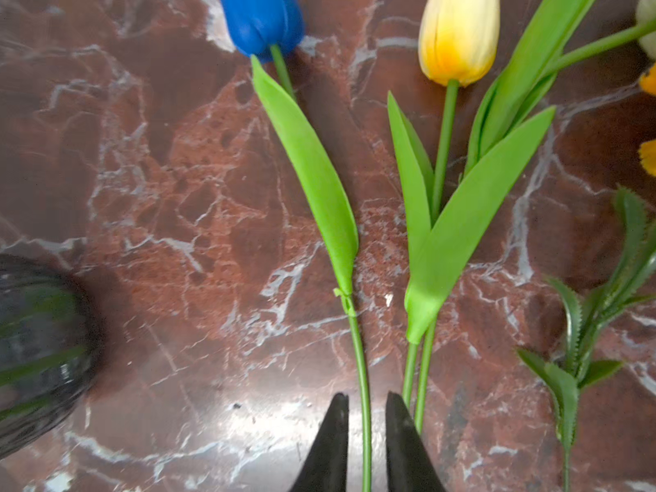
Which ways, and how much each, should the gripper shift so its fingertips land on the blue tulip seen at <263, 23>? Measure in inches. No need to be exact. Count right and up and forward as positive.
[-2, +5, +4]
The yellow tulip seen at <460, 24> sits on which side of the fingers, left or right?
right
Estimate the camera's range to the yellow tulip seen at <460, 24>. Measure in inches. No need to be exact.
4
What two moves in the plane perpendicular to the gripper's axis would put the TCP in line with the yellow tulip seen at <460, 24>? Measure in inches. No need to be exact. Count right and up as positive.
[+2, +4]
